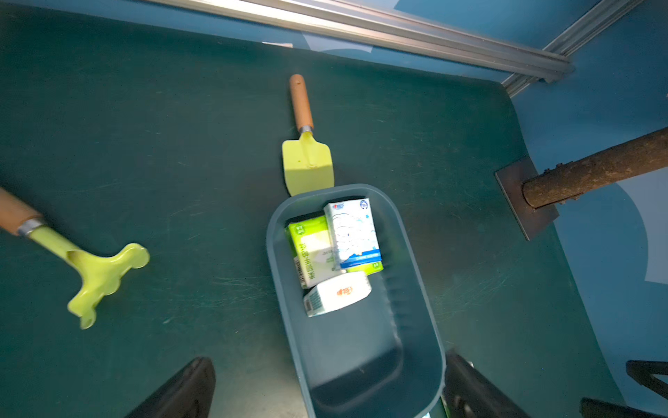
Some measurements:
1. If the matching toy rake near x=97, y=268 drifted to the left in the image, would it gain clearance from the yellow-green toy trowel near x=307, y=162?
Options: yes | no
yes
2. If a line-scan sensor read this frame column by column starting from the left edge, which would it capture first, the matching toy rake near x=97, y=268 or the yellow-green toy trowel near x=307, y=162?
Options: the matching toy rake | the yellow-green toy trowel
the matching toy rake
